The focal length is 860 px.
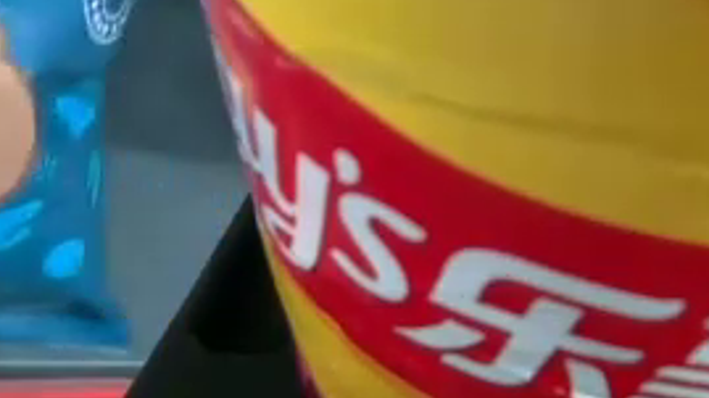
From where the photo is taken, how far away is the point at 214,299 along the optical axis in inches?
3.76

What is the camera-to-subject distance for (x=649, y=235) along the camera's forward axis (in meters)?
0.047

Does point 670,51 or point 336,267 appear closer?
point 670,51

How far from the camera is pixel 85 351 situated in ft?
1.201

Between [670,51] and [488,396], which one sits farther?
[488,396]

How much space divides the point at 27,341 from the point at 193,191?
115 mm

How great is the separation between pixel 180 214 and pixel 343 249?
1.260 ft

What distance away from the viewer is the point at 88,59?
0.310m

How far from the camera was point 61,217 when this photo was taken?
320 mm

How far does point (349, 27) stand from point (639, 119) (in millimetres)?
16

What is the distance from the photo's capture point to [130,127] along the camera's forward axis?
0.447 m

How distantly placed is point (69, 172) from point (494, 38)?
0.293 m

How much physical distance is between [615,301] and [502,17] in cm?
1.9

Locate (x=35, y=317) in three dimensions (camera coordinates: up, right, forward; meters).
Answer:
(-0.042, -0.116, 0.351)

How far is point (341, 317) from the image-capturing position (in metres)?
0.063

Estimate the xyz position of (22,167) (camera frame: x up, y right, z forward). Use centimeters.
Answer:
(1.2, -10.5, 30.1)

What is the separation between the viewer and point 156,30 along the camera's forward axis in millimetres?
496

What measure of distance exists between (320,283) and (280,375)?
0.027m

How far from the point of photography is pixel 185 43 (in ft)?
1.653

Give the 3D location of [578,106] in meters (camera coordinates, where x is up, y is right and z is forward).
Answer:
(0.005, 0.011, 0.043)
